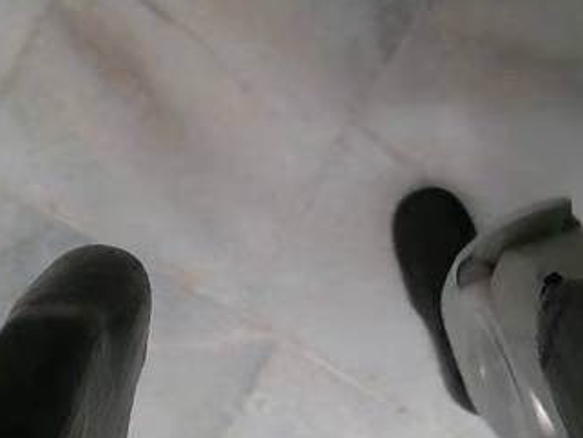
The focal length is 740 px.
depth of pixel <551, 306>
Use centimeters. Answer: around 10.2 cm
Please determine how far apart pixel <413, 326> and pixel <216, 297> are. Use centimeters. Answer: around 17.2 cm
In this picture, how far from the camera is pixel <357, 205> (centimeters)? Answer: around 63.0 cm
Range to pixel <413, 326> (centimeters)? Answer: around 63.8 cm
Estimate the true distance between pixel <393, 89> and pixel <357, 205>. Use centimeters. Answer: around 10.1 cm
